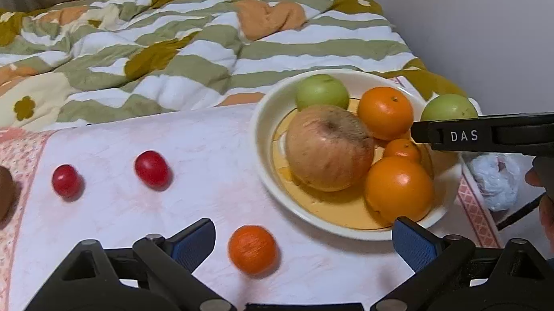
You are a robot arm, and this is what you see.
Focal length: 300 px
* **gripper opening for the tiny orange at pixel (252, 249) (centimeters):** 4
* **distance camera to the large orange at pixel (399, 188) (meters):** 0.21
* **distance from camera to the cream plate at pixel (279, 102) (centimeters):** 30
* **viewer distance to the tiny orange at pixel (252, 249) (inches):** 8
